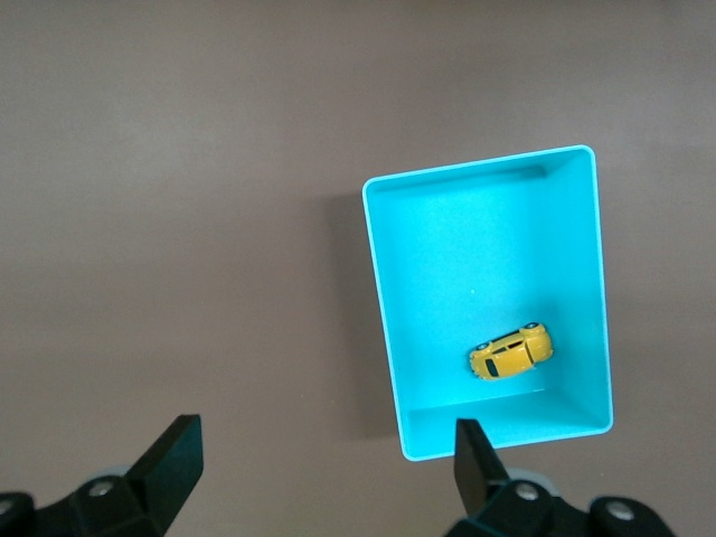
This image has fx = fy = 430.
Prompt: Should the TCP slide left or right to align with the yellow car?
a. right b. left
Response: a

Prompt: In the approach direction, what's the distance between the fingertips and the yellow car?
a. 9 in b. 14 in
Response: b

